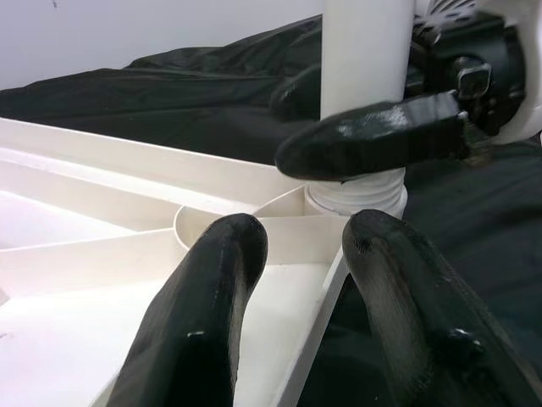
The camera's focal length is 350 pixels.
Looking through the camera, pixel (301, 105) is about 18.8 cm away.
The distance between the lens and pixel (63, 282) is 18.1 cm.
Pixel (69, 235) sits 22.0 cm from the camera.
In terms of distance to the camera, between pixel (320, 238) and pixel (192, 117) the larger belongs to pixel (192, 117).
